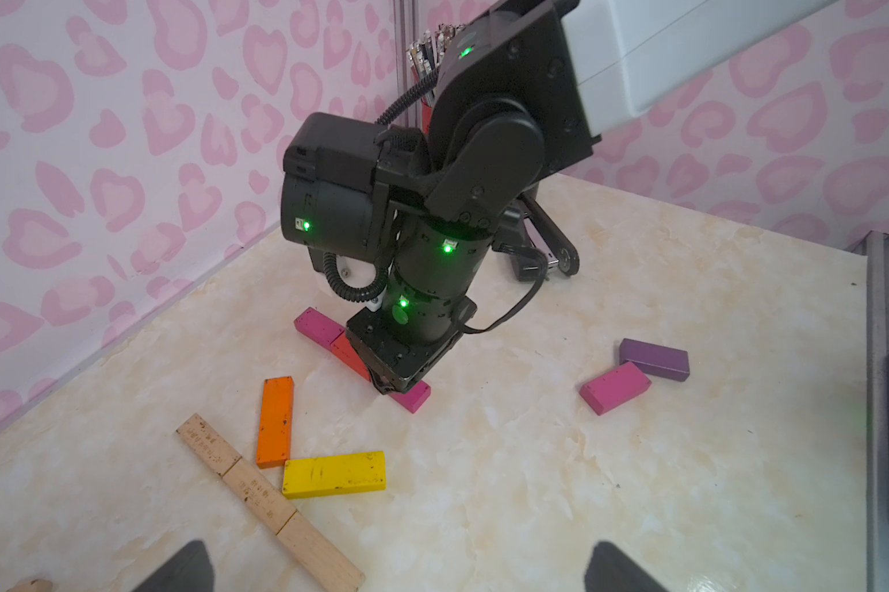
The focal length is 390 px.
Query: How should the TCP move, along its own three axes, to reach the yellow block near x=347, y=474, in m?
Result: Shift 0.045 metres to the left, 0.165 metres down and 0.193 metres forward.
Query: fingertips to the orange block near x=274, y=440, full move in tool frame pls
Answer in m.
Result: The TCP reaches the orange block near x=274, y=440 after a tool-frame translation of 0.118 metres to the left, 0.157 metres down and 0.226 metres forward.
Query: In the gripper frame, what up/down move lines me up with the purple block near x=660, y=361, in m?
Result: The TCP, moving up or down in the gripper's frame to center on the purple block near x=660, y=361, needs to go 0.103 metres down.
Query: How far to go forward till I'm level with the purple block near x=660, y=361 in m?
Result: It's 0.273 metres.
